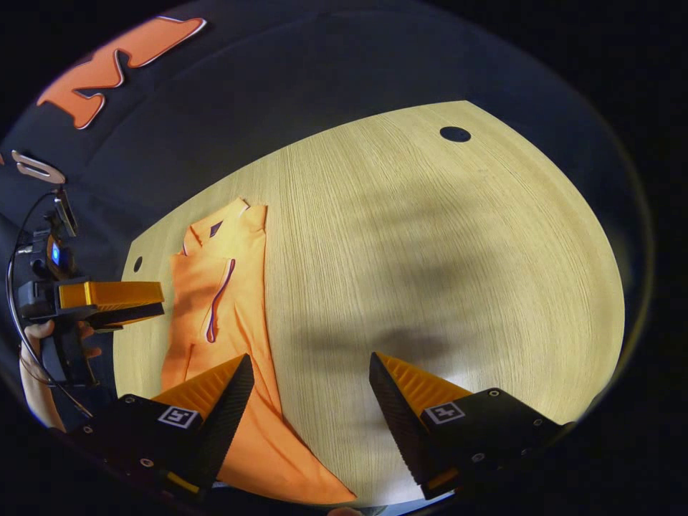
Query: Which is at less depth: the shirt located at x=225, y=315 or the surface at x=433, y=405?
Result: surface at x=433, y=405
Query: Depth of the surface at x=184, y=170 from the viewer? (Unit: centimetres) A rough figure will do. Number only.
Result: 40
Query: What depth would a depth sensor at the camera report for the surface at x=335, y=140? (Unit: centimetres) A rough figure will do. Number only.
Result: 40
